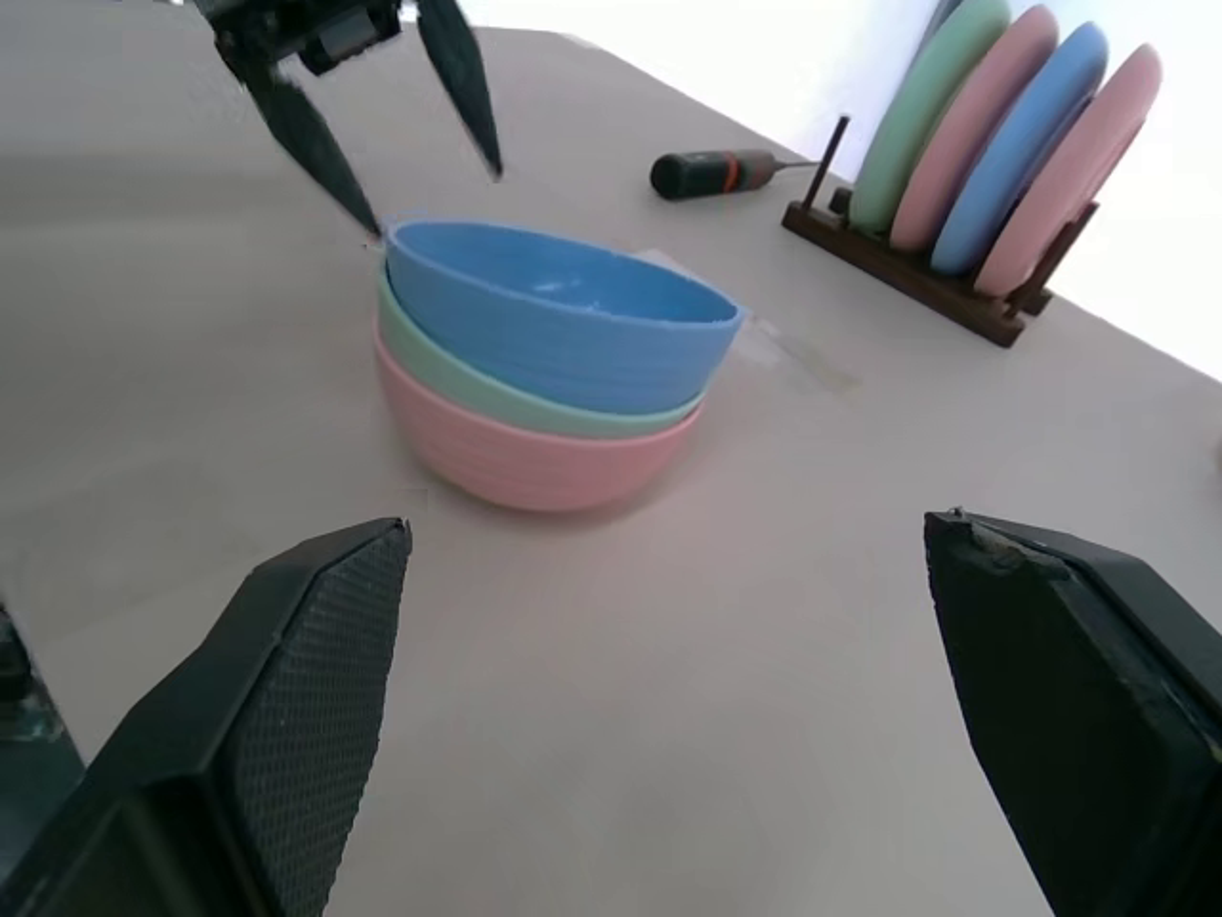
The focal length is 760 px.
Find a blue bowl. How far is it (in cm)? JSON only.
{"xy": [596, 329], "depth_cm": 23.0}
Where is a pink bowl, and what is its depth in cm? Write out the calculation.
Position in the image: (510, 467)
Edges: (391, 406), (662, 471)
Span in the image = sqrt((662 - 391)**2 + (471 - 406)**2) = 279 px
Real span ~ 10.4 cm
Depth = focal length * real span / span in the image = 760 * 10.4 / 279 = 28.3 cm
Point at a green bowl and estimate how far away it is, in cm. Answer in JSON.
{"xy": [455, 381], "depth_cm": 24.7}
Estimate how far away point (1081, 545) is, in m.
0.08
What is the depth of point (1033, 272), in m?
0.56
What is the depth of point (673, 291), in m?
0.33
